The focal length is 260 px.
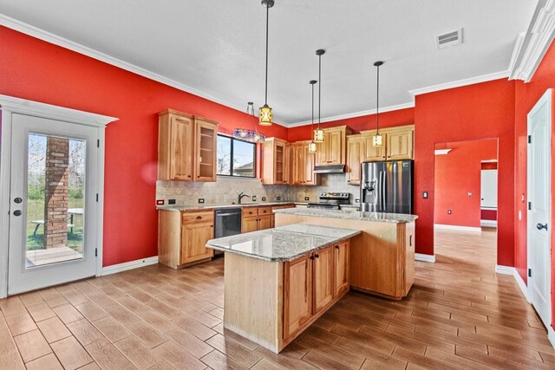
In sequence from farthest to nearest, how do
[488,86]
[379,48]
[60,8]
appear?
[488,86]
[379,48]
[60,8]

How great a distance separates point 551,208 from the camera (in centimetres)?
225

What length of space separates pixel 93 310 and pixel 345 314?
250 cm

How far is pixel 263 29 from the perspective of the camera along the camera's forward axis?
296 centimetres

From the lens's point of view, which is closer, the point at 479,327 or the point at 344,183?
the point at 479,327

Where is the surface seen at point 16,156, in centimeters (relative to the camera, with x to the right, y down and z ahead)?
(-291, -32, 290)

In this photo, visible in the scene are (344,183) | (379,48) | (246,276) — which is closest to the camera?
(246,276)

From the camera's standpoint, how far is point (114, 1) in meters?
2.55

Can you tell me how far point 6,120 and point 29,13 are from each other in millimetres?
1157

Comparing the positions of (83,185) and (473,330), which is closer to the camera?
(473,330)

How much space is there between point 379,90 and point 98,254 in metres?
5.19

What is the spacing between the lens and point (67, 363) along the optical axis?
1.82 metres

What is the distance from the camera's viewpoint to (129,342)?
6.79 ft

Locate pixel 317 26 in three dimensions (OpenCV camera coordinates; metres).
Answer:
(0.45, -1.77, 2.90)

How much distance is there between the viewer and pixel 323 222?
3.33m

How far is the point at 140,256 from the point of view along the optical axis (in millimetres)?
4012

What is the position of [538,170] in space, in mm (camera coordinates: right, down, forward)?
(2685, -152, 2686)

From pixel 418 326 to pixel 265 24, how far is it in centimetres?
340

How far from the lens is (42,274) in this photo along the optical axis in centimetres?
309

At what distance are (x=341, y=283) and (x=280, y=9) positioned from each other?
2962 mm

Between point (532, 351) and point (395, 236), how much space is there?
1.30 meters

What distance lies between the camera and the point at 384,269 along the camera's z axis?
9.63ft
